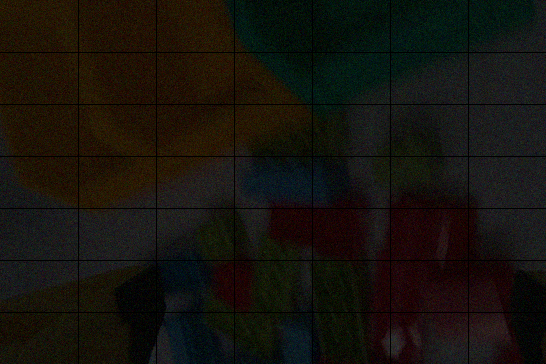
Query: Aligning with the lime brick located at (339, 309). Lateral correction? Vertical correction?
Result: 0.2 cm to the right, 14.0 cm down
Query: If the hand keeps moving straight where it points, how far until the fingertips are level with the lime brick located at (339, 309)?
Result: approximately 11.5 cm
